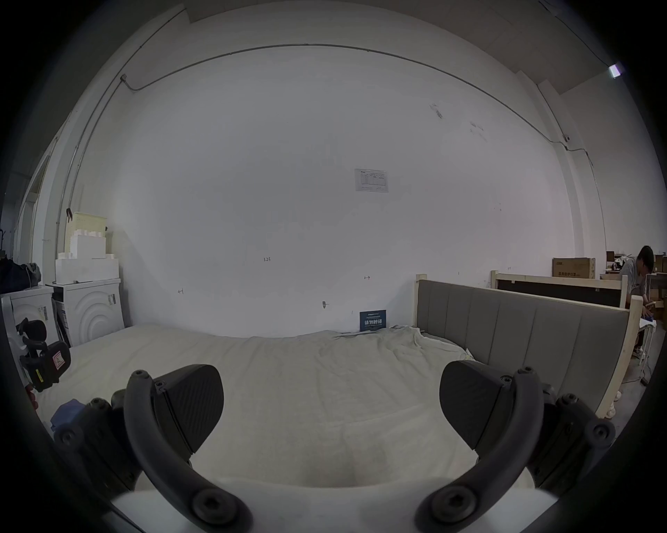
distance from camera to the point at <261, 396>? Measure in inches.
20.6 in
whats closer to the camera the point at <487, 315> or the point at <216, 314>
the point at <487, 315>
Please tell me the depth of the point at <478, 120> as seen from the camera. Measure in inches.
53.3 in
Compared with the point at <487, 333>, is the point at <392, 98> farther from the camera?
yes
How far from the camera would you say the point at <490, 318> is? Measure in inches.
22.3 in
